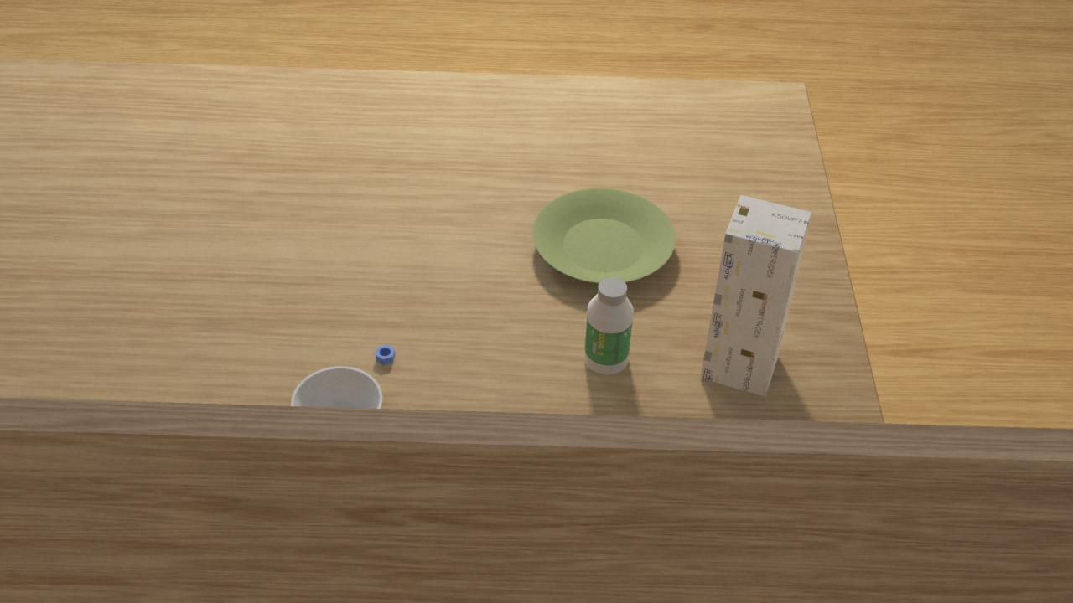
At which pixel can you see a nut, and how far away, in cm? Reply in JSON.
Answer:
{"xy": [385, 351], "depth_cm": 136.4}

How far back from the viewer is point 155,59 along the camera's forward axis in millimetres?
2847

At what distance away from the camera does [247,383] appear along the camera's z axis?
4.370ft

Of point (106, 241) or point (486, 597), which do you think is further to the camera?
point (106, 241)

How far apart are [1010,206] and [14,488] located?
2303mm

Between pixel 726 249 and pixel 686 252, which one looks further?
pixel 686 252

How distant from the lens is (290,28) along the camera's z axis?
2.951m

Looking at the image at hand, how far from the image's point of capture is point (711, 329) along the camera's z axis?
129.6 cm

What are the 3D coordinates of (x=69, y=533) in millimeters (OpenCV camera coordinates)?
(-242, 120, 645)

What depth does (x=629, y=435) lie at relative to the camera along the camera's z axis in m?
0.593

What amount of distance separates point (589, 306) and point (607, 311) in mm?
27

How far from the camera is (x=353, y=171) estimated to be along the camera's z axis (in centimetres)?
159.2

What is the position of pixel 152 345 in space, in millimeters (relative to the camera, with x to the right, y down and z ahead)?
(-422, 48, 1369)

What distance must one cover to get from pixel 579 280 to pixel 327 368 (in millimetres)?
324

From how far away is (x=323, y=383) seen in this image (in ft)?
4.288

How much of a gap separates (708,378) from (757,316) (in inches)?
4.52

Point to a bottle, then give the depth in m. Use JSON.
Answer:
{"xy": [609, 327], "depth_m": 1.301}

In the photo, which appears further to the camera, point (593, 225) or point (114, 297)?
point (593, 225)

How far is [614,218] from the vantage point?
153.0 cm
